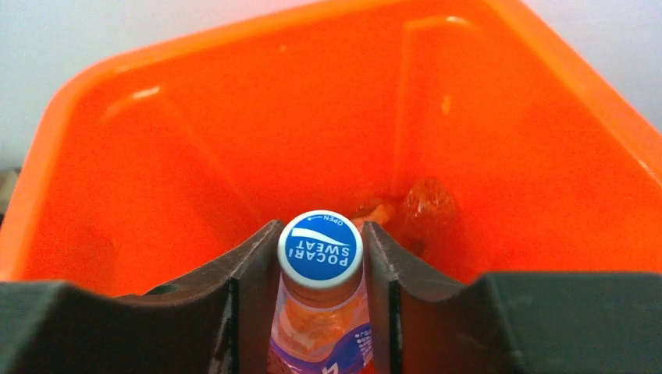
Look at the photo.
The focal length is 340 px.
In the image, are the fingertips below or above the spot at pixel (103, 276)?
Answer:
above
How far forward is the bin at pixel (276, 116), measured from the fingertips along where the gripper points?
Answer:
14.0 centimetres
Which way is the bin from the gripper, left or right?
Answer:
left
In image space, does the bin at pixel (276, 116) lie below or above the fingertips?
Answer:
above
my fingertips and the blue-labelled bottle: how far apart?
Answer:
4.1 centimetres
